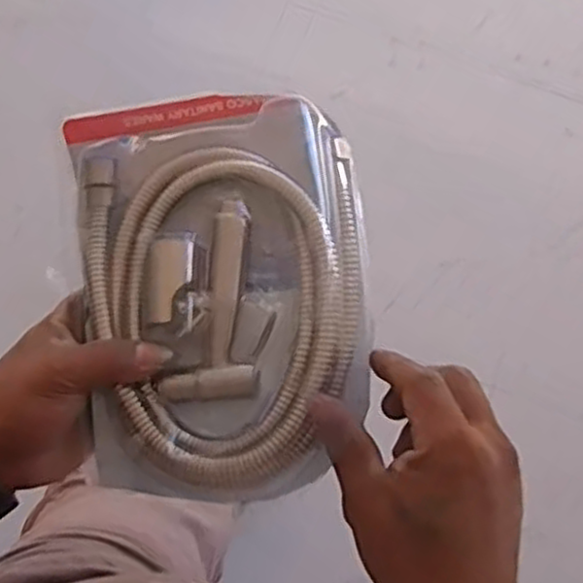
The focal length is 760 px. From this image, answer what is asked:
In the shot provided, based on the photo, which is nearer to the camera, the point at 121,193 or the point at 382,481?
the point at 382,481

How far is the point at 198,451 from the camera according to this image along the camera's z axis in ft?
1.344

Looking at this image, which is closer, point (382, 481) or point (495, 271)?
point (382, 481)

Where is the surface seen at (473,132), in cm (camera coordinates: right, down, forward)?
(34.7, -30.4, 148.2)

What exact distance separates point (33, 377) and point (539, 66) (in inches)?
54.12

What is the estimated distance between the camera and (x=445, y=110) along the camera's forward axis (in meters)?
1.496

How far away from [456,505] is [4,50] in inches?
48.45

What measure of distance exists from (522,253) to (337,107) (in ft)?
1.476

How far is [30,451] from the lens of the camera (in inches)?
15.99

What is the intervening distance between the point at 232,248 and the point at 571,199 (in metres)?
1.207

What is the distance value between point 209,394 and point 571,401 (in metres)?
1.198

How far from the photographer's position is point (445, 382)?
384mm

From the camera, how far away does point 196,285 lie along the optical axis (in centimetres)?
42.8

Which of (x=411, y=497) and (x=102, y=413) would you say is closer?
(x=411, y=497)

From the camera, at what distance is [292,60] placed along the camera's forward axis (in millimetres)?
1488

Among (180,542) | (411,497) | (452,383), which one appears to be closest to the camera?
(411,497)

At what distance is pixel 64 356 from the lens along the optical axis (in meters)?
0.401

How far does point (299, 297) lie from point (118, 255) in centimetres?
11.3

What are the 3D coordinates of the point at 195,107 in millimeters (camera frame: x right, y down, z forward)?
(-58, -109, 450)

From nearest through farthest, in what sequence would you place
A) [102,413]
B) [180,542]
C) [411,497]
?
[411,497], [102,413], [180,542]

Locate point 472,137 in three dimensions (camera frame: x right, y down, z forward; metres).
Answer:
(0.345, -0.295, 1.481)

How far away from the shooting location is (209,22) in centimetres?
149.9

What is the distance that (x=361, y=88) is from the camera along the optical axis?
4.903 ft
